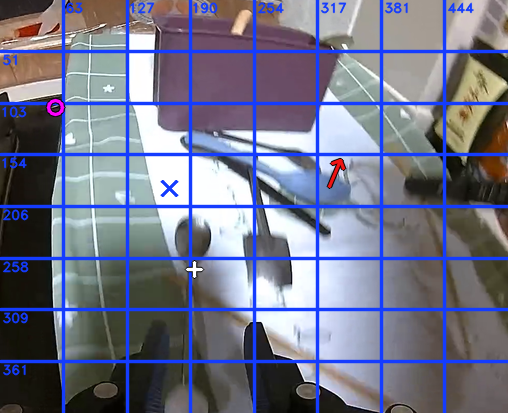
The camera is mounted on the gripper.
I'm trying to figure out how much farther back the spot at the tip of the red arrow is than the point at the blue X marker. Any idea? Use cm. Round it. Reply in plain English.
That's about 10 cm.
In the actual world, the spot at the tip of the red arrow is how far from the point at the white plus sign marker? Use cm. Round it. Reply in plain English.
I'd say 22 cm.
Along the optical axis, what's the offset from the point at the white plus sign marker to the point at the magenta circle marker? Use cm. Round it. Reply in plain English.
It's 10 cm farther away.
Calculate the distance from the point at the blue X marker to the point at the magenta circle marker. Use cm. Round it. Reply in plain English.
They're about 19 cm apart.
